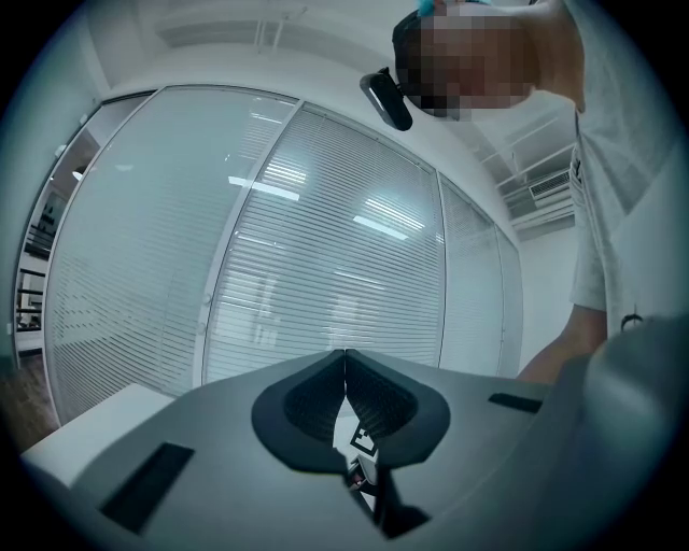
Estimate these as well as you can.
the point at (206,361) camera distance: 0.41 meters
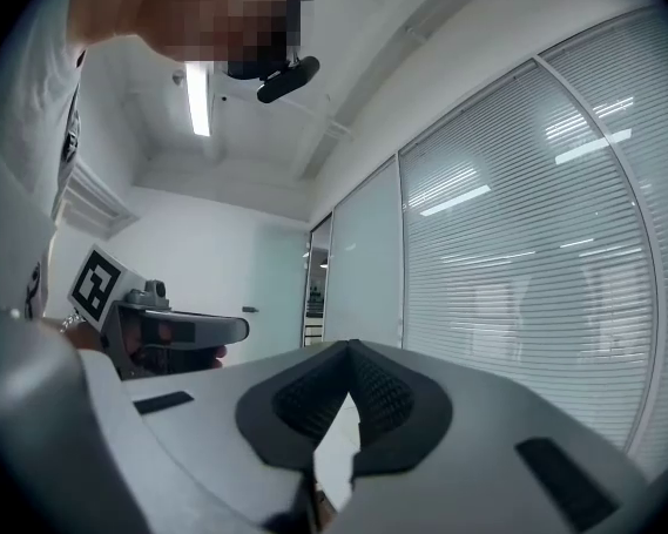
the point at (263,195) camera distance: 2.72 meters
